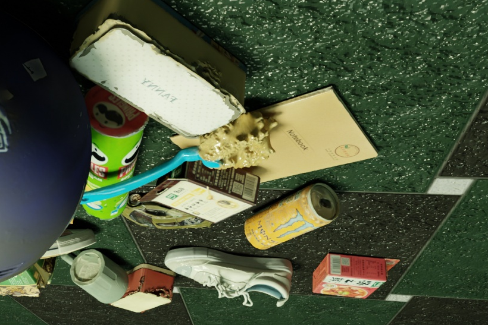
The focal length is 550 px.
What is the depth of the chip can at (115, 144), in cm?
68.1
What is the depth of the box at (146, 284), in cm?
119.2
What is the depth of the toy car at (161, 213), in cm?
84.5
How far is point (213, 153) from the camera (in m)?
0.601
